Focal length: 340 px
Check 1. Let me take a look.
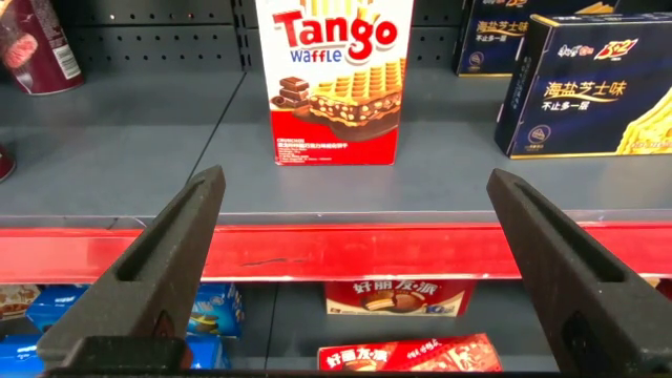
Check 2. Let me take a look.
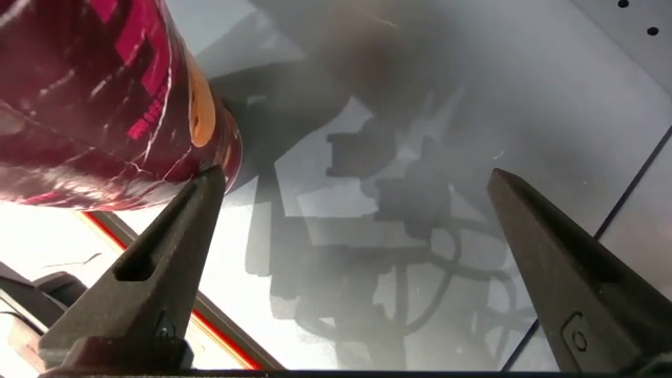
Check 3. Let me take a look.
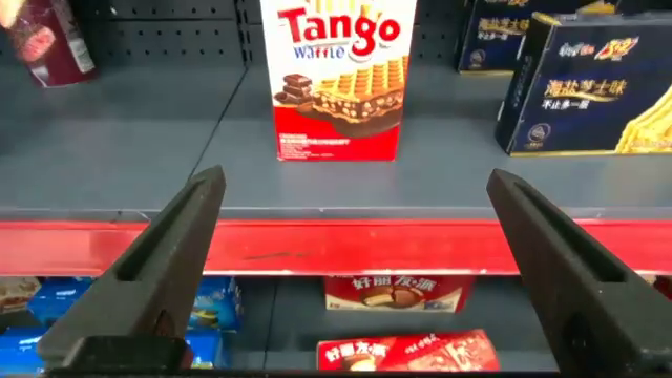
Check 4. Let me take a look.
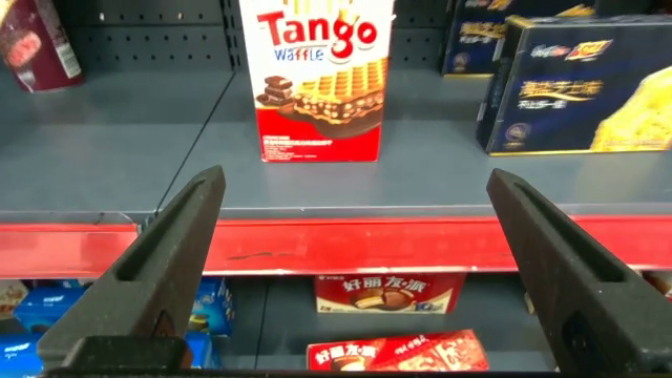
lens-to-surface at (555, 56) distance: 24 centimeters
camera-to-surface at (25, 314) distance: 49 centimeters
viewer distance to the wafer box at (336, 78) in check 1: 23 centimeters
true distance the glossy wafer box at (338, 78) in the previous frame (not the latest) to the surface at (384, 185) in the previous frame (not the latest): 8 centimeters
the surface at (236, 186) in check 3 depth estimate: 25 centimeters
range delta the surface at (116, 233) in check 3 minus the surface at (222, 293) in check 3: -29 centimeters
